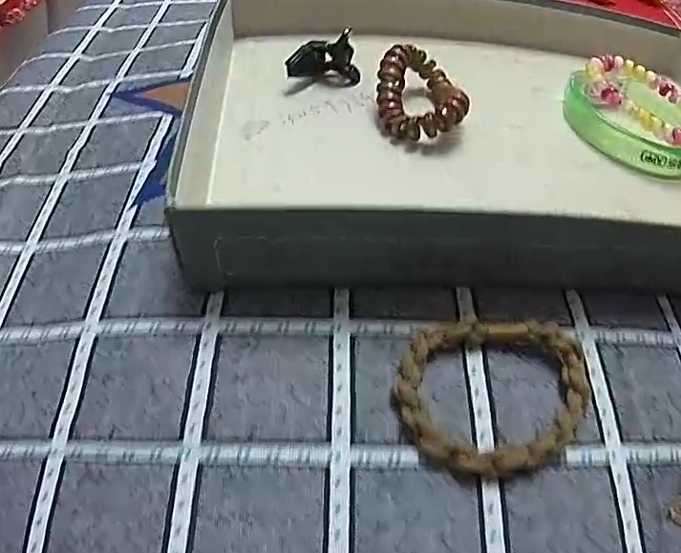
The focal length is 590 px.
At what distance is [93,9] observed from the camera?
37.3cm

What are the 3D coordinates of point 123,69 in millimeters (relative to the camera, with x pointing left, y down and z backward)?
(118, -122, -304)

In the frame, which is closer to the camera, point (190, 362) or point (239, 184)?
point (190, 362)

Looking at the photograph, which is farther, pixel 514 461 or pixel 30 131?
pixel 30 131

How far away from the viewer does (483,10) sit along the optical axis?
0.32 m

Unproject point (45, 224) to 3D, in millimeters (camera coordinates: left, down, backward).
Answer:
(114, -24, -211)

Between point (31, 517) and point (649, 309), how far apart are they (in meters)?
0.21

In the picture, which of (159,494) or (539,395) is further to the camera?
(539,395)

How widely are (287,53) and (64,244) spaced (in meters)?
0.17

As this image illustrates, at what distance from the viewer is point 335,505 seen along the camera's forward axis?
13.7 cm

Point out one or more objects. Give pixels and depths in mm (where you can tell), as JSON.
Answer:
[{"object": "black clip", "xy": [320, 55], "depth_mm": 268}, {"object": "braided tan bracelet", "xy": [490, 395]}, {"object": "brown coil hair tie", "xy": [421, 94]}, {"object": "grey-green tray", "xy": [519, 264], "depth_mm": 180}, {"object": "bead bracelet", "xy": [640, 118]}]

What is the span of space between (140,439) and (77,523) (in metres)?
0.03

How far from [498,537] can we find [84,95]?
28.2cm

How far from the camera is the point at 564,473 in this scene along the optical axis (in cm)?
14.5

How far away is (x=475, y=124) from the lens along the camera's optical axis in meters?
0.26

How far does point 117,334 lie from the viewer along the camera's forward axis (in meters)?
0.17

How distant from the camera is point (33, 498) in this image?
13.4 cm

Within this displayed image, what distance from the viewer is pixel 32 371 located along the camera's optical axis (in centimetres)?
16.3
